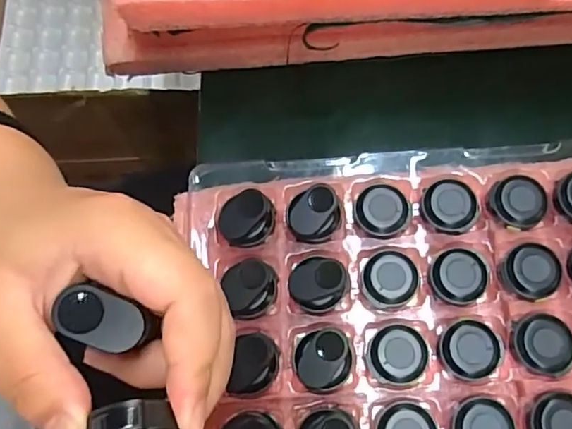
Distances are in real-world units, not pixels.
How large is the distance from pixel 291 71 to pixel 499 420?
24.2 cm

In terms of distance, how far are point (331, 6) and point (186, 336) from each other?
178 millimetres

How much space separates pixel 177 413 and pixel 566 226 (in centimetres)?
21.7

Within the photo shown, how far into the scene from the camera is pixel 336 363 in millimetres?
248

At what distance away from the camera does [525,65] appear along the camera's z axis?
13.79 inches

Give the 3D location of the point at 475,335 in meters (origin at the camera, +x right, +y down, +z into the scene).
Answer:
(0.093, 0.059, 0.254)

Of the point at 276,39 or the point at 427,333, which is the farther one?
the point at 276,39

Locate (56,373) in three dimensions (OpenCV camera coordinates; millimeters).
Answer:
(-69, 48, 163)

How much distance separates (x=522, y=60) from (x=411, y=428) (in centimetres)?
25.0

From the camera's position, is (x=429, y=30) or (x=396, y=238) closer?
(x=396, y=238)

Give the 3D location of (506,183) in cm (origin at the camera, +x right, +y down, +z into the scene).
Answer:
(11.8, -1.7, 27.7)

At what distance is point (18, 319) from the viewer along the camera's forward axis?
168 millimetres

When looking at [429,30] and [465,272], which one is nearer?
[465,272]

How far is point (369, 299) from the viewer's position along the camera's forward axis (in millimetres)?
268

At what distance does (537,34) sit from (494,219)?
0.136 m

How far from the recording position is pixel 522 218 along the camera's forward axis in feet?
0.896

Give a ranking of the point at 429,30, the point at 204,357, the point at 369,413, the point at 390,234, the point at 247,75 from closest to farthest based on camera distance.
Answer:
1. the point at 204,357
2. the point at 369,413
3. the point at 390,234
4. the point at 429,30
5. the point at 247,75

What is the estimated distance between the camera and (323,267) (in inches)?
10.34

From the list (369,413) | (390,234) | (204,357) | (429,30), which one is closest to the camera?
(204,357)

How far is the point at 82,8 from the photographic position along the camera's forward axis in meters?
0.882

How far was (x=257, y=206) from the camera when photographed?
27.6 cm

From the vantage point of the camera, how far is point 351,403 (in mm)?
252

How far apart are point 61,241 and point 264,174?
0.146 meters
